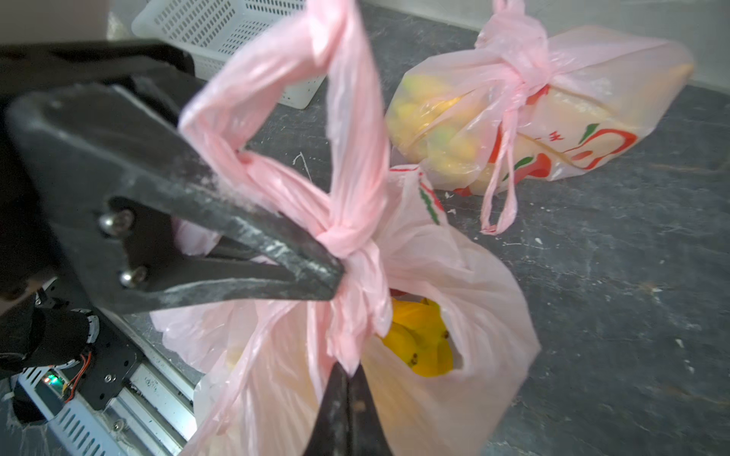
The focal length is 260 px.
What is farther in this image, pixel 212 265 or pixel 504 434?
pixel 504 434

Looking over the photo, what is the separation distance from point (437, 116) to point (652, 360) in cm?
33.9

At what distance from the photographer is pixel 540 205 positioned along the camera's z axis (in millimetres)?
348

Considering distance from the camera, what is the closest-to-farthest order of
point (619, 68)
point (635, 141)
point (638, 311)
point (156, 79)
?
point (156, 79)
point (619, 68)
point (635, 141)
point (638, 311)

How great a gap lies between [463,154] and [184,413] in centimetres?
43.2

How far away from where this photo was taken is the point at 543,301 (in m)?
0.307

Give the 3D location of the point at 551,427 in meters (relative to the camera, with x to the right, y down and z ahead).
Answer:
(0.207, 0.193, 0.265)

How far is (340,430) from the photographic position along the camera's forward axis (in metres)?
0.063

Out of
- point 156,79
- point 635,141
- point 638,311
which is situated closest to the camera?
point 156,79

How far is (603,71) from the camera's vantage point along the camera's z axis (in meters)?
0.236

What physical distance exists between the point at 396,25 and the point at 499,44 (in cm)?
34.6

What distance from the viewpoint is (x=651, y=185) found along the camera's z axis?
1.119 ft

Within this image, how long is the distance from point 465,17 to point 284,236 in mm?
621

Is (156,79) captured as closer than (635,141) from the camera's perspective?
Yes

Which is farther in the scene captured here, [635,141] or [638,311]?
[638,311]

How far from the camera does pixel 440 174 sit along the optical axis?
31.0cm

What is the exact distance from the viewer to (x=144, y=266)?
0.254 ft

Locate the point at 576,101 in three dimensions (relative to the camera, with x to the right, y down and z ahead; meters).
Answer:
(0.217, -0.114, 0.247)

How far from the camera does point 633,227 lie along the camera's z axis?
0.325 m

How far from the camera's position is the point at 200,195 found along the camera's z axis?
59mm

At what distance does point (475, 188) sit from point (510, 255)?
0.311ft

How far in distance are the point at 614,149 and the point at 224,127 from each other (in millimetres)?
374

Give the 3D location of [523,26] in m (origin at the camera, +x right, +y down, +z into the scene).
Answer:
(0.167, -0.183, 0.248)
